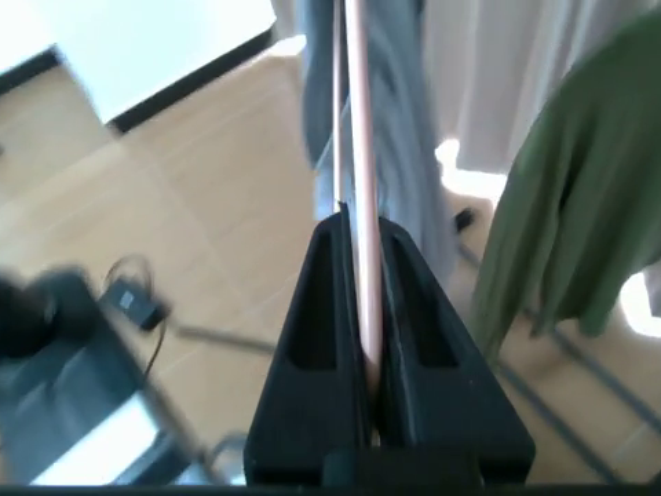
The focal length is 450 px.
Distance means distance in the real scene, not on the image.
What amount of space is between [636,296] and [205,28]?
179.2cm

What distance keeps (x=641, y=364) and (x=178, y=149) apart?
1.62 m

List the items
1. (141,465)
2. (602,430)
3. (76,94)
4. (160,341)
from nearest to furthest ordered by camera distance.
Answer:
1. (141,465)
2. (602,430)
3. (160,341)
4. (76,94)

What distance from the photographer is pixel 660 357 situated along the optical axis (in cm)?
98.6

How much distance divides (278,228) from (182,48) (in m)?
0.98

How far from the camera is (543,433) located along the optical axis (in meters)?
0.97

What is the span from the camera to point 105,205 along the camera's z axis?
1693 mm

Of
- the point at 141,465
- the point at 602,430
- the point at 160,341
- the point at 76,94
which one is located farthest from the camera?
the point at 76,94

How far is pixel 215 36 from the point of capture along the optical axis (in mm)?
1878

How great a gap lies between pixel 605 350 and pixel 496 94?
0.63 meters

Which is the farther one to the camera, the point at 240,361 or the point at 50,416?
the point at 240,361

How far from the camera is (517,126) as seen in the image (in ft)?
3.46

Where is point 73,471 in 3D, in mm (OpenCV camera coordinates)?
(-232, 202, 396)

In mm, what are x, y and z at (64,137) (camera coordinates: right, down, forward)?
(-1191, -496, 1968)

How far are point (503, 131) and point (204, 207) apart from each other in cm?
99.6

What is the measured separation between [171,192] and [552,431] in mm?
1400

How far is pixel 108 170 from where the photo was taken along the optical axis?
1.79 m

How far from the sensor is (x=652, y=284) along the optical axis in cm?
104.1

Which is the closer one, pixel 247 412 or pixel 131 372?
pixel 131 372

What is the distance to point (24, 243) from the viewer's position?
5.574 feet

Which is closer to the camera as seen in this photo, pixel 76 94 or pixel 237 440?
pixel 237 440

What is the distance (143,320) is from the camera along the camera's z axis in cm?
132.9

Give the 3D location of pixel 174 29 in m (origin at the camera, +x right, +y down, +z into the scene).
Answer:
(-0.629, -0.879, 1.779)
